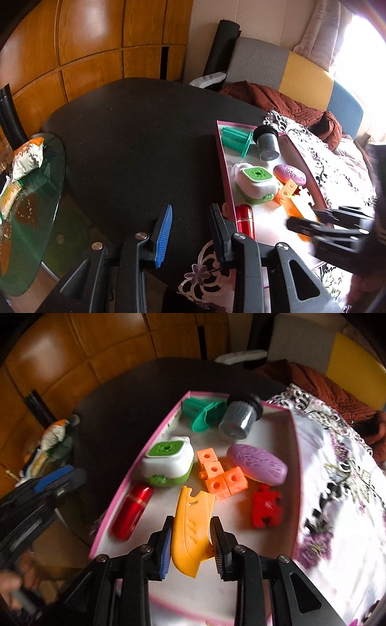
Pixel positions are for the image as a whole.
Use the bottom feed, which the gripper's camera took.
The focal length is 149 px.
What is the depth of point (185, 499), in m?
0.112
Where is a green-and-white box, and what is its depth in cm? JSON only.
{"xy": [168, 462], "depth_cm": 13.6}
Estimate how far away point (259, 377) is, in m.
0.315
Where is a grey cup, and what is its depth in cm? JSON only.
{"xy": [238, 419], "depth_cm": 17.1}
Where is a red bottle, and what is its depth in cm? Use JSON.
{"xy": [132, 510], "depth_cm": 14.8}
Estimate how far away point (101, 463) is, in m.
0.228
